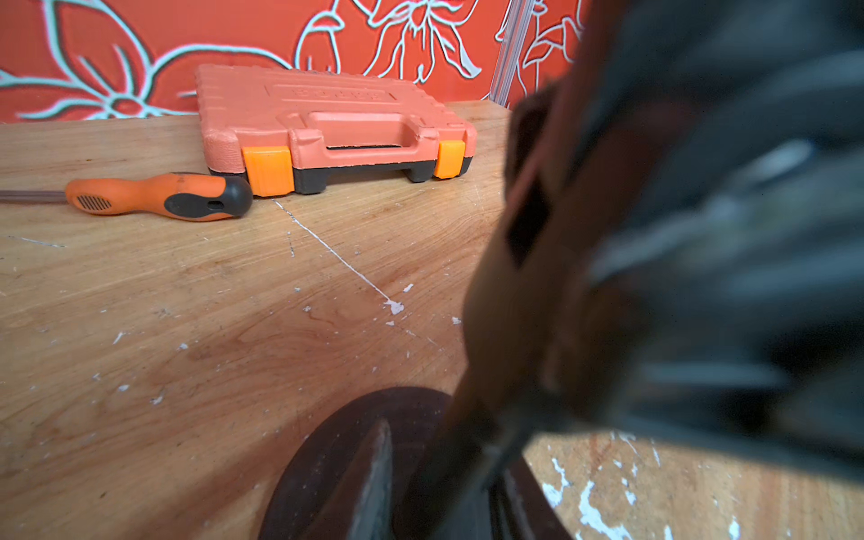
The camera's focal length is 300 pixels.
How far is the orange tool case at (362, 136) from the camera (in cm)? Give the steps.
True span ≈ 26.1 cm
Endpoints: (201, 128), (475, 142)
Span in pixels = √((475 − 201)² + (142 − 128)²) = 274 px
Depth = focal length × true span ÷ span in pixels = 300 × 26.1 ÷ 274 = 28.6 cm
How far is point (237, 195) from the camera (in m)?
0.231
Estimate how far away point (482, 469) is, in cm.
6.7
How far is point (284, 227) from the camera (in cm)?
25.2
